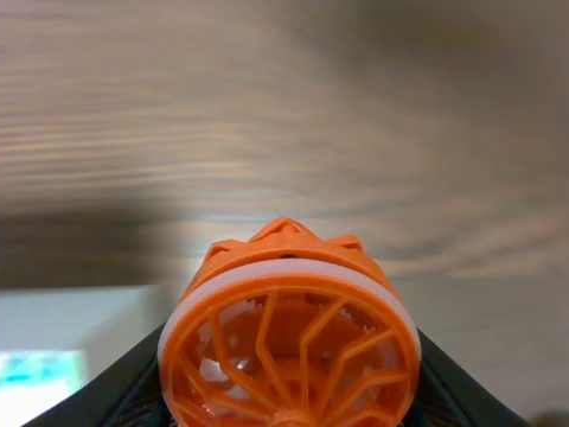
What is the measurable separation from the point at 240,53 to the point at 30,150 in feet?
0.535

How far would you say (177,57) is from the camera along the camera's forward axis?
25.8 centimetres

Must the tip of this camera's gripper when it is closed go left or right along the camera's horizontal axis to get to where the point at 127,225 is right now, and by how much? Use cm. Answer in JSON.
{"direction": "left", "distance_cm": 11.1}

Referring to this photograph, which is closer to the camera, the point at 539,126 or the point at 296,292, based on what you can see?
the point at 296,292

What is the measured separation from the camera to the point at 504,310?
0.260 metres

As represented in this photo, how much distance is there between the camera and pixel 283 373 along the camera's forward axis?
6.9 cm

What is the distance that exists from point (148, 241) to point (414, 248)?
0.184 metres

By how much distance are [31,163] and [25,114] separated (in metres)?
0.034

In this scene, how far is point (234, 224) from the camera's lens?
0.876ft

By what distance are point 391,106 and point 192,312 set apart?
22.2 cm

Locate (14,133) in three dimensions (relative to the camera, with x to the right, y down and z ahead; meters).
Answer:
(-0.190, -0.057, 0.270)

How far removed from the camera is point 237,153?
0.858 feet

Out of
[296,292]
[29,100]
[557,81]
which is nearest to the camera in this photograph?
[296,292]

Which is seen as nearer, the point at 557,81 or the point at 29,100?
the point at 557,81

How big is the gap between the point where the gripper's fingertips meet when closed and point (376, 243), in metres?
0.178

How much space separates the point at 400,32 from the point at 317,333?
236 millimetres

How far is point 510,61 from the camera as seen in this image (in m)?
0.243

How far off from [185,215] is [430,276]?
174mm

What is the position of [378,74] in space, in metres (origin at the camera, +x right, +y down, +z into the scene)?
(0.062, -0.091, 0.250)

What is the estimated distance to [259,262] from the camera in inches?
2.76

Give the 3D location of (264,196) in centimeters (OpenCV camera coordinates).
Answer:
(-1.3, -1.2, 26.3)

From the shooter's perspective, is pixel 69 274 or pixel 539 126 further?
pixel 69 274

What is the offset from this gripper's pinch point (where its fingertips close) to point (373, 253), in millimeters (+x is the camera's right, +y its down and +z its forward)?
(61, -7, 167)

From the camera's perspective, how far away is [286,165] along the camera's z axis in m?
0.260

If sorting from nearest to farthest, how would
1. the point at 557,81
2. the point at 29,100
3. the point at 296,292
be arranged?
the point at 296,292 → the point at 557,81 → the point at 29,100

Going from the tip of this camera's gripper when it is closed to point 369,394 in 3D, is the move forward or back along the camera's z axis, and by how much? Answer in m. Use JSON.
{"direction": "back", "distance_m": 0.022}

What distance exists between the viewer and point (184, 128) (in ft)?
0.860
